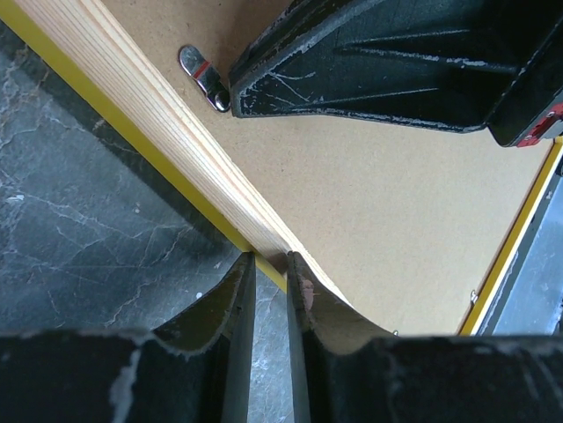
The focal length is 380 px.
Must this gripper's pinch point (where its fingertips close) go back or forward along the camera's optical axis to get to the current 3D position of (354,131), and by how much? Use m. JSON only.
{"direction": "forward", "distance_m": 0.029}

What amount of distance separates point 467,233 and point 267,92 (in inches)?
9.63

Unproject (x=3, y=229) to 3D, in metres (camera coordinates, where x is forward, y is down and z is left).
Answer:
(0.099, 0.005, 0.074)

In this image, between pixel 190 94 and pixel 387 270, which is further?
pixel 387 270

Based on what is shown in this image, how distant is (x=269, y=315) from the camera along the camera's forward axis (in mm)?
180

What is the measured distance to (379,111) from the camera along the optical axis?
121 mm

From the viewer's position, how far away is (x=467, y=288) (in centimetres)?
32.8

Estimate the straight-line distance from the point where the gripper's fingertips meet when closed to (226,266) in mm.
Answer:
19

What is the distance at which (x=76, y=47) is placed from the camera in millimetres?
89

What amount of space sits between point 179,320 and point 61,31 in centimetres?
7.2

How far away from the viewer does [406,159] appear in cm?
21.4

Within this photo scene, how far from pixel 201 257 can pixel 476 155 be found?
0.730 ft

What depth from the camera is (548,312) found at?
2.262 feet

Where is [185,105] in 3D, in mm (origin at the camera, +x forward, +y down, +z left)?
(111, -31, 28)

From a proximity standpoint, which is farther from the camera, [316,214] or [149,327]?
[316,214]

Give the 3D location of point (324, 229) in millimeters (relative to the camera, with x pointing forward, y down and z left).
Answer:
(181, 9, -20)

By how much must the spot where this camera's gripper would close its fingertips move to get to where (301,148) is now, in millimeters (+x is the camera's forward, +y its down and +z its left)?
(9, -45, -13)

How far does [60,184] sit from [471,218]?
285mm

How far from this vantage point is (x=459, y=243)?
0.293 metres

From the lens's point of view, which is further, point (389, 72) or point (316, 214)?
point (316, 214)

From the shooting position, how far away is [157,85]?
0.102 m

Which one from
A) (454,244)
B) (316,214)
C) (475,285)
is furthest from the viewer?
(475,285)

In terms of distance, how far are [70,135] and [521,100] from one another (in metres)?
0.128

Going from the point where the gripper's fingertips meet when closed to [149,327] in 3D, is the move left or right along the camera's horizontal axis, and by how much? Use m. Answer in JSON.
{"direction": "left", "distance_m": 0.043}

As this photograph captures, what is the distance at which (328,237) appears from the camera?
0.185 metres

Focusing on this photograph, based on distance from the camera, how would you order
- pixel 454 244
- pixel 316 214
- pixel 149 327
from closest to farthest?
pixel 149 327, pixel 316 214, pixel 454 244

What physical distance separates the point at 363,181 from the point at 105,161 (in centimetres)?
12.3
